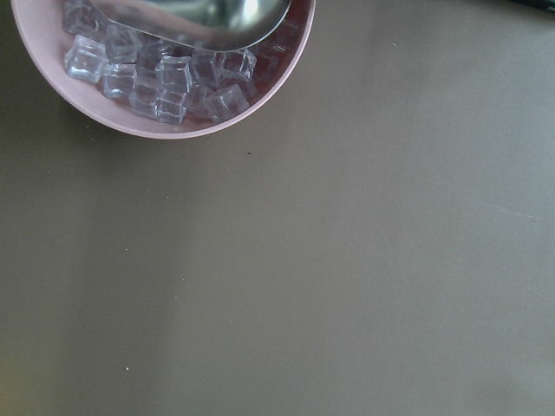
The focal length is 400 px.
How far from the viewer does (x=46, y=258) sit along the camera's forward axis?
372 mm

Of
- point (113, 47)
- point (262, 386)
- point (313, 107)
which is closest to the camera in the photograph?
point (113, 47)

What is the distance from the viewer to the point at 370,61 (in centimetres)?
36.6

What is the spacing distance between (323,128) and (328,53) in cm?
6.8

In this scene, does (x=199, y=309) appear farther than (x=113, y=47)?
Yes

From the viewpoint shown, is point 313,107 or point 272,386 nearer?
point 313,107

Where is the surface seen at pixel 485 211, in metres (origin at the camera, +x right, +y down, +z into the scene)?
(0.197, 0.005, 0.383)

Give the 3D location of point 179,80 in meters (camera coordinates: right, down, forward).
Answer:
(-0.075, -0.096, 0.305)

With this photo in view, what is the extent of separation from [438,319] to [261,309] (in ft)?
0.567

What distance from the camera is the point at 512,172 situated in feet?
1.247

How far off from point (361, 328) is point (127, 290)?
226mm

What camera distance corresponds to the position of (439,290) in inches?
15.30

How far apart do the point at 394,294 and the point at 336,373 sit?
0.097 m

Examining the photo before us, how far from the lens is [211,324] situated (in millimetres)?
383

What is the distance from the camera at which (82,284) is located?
0.375 metres

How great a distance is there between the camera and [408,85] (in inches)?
14.53

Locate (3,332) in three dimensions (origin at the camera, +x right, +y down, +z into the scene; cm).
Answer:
(-26.0, 11.9, 37.7)

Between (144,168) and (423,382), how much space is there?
0.340 metres

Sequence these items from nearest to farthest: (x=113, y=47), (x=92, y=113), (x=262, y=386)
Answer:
(x=92, y=113)
(x=113, y=47)
(x=262, y=386)

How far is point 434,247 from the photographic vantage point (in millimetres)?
384

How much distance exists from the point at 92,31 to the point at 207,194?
0.518 feet

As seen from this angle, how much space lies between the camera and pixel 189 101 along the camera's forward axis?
12.16 inches

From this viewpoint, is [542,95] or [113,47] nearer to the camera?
[113,47]
